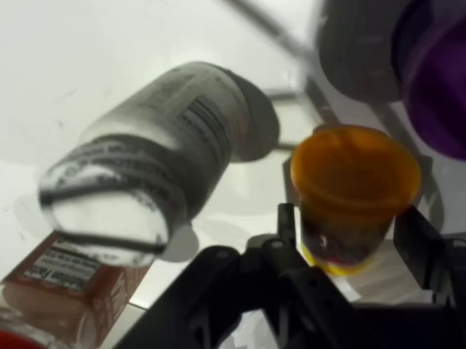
After a quarter turn counterclockwise, is the white bottle at pixel 127,188 below or above the brown bottle at pixel 57,303?
above
Which of the white bottle at pixel 127,188 or the brown bottle at pixel 57,303 could a straight wire from the camera reach only using the longer length?
the brown bottle
Is a left pan the correct fix for the orange-lidded pot at pixel 354,167 being off-centre?
no
To centre the orange-lidded pot at pixel 354,167 in the photo, should the camera be panned left or right?
right
For an observer way out past the brown bottle at pixel 57,303 and the white bottle at pixel 127,188, facing the camera, which would be the background object, the white bottle at pixel 127,188 or the brown bottle at pixel 57,303?
the white bottle
